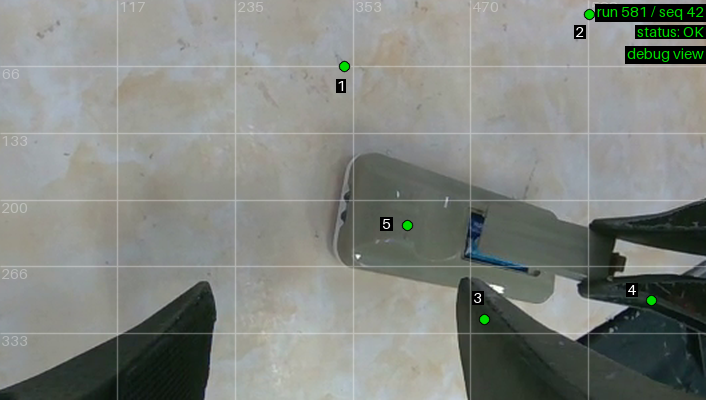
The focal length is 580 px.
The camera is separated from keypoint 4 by 8.4 inches.
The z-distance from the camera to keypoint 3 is 4.8 inches.
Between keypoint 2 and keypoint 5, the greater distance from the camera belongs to keypoint 2.
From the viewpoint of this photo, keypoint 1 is 9.9 inches away.
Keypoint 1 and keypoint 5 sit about 2.9 inches from each other.
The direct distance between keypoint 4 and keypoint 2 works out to 8.1 inches.
